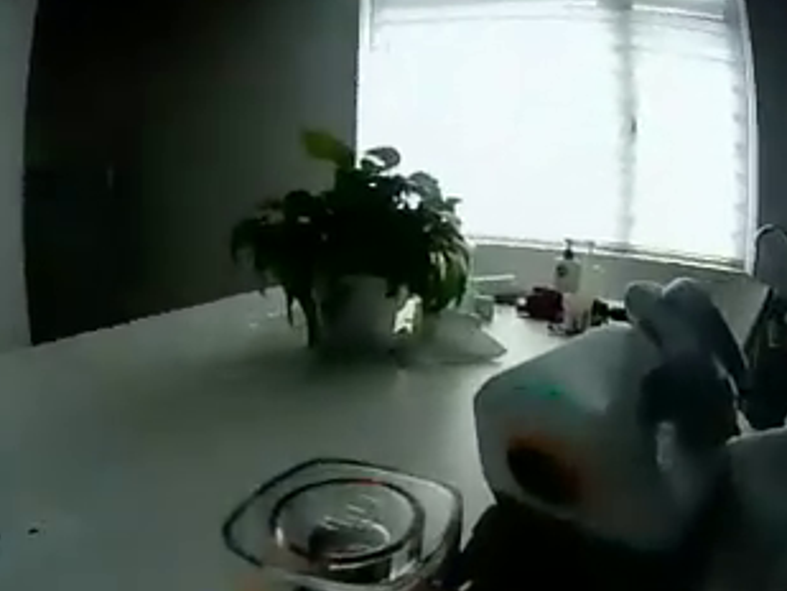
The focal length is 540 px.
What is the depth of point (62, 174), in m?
2.798
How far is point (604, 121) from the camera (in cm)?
189.5
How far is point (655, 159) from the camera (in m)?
1.850
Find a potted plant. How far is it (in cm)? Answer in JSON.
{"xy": [368, 243], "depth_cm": 79.5}
